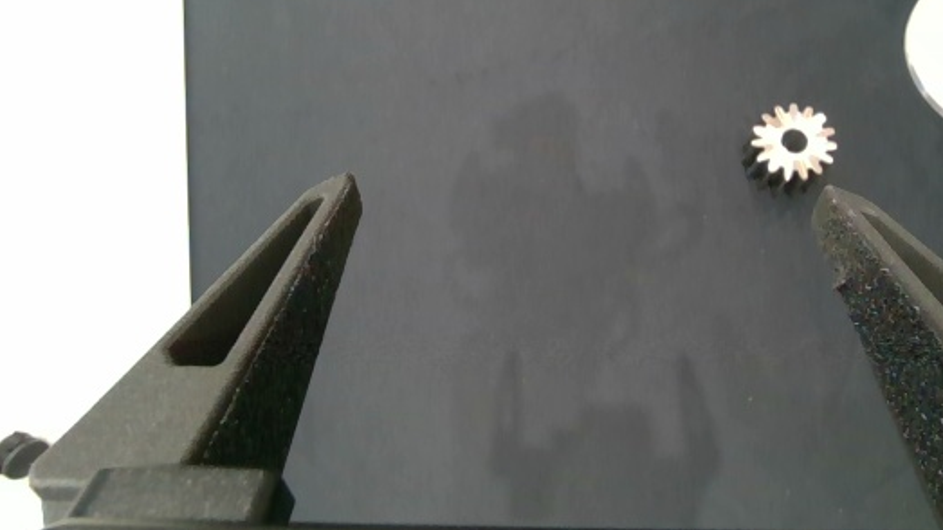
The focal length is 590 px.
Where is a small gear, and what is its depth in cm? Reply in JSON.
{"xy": [788, 148], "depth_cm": 37.2}
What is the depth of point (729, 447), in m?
0.344
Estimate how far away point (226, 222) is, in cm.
41.5
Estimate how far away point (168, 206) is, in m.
0.423
